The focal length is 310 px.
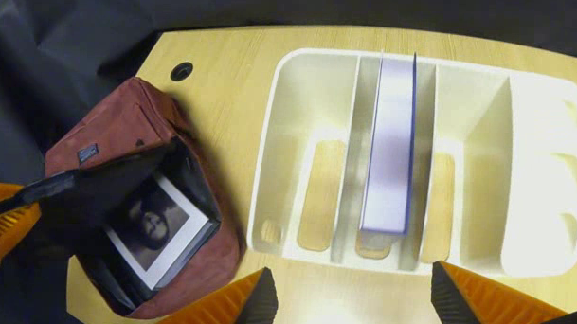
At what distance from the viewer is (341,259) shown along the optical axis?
389 millimetres

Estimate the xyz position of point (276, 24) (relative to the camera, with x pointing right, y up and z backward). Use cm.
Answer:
(-3.5, 32.5, -57.9)

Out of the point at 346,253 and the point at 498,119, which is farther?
the point at 346,253

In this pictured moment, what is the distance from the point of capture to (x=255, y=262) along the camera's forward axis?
1.380 ft

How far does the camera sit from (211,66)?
591 mm

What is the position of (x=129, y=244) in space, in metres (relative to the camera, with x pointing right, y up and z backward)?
(-0.257, -0.148, -0.421)

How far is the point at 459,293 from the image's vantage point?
0.101 meters

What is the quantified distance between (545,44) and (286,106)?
546 mm

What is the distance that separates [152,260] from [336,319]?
28.0 cm

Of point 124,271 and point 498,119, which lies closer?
point 498,119

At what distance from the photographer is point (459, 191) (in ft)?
1.247

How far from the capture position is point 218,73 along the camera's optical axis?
1.900 ft

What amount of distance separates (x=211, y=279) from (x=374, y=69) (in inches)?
14.76

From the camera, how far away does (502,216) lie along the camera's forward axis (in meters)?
0.231

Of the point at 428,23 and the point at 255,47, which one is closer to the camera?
the point at 428,23

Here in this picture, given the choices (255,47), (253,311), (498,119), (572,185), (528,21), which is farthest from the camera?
(255,47)

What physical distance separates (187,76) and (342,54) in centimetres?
41.5

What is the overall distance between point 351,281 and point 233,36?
58.4 centimetres

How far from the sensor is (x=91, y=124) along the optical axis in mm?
453

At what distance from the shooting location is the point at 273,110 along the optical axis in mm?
322

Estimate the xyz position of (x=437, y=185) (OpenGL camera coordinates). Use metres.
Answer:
(0.205, -0.039, -0.386)

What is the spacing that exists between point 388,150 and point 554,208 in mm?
203

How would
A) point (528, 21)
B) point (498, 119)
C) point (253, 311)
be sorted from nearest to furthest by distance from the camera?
point (253, 311) < point (498, 119) < point (528, 21)
